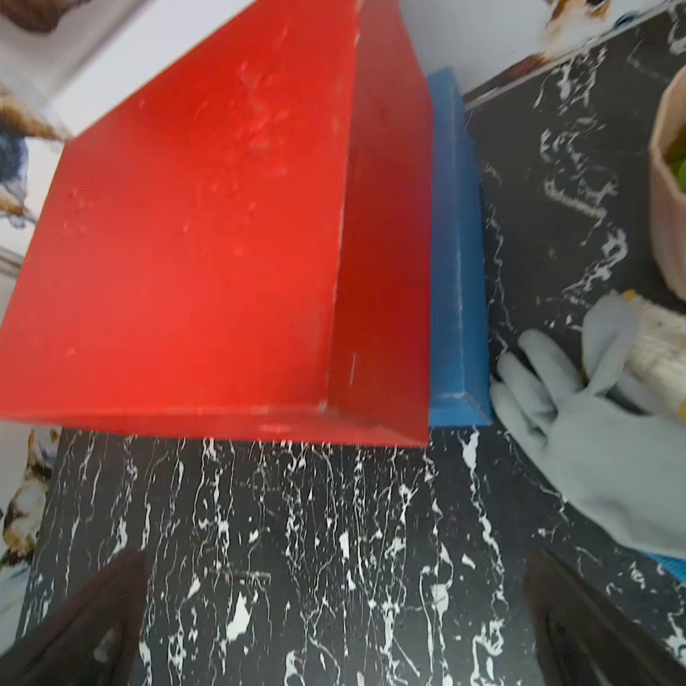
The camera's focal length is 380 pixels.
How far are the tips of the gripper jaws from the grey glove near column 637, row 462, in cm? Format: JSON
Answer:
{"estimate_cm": 24}
